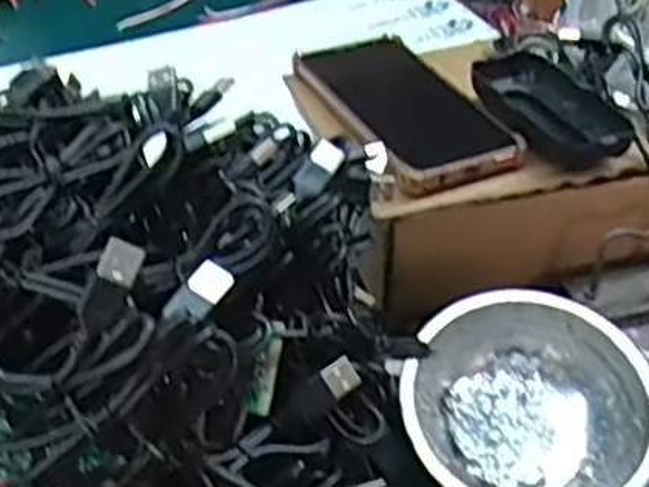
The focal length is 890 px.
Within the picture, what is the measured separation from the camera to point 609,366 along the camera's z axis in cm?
46.9

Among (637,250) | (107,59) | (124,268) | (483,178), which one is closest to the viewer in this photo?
(124,268)

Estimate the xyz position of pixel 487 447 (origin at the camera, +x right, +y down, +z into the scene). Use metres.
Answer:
(0.085, 0.106, 0.463)

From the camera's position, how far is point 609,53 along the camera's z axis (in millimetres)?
557

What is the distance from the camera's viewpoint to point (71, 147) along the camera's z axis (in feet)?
1.14

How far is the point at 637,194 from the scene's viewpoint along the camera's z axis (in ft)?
1.72

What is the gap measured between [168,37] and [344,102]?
376 mm

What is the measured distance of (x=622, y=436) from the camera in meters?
0.45

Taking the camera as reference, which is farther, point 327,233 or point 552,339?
point 552,339

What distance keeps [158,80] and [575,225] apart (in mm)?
284

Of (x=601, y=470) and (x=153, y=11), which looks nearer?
(x=601, y=470)

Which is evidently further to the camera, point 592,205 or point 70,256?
point 592,205

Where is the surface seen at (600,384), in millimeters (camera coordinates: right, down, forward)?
(148, 76, 473)

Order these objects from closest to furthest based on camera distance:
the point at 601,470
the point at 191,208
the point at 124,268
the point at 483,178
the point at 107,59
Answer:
the point at 124,268
the point at 191,208
the point at 601,470
the point at 483,178
the point at 107,59

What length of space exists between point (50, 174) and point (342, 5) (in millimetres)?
603

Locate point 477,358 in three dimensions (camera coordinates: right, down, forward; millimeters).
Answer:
(83, 63, 485)

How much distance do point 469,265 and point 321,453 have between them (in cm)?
21.9

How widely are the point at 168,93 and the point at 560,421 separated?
268mm

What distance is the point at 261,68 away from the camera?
0.87 meters

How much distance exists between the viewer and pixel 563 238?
55.3cm

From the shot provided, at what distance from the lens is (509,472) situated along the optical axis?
45.6cm

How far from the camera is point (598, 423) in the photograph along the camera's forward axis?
18.45 inches

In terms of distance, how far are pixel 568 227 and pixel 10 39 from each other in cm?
55.6
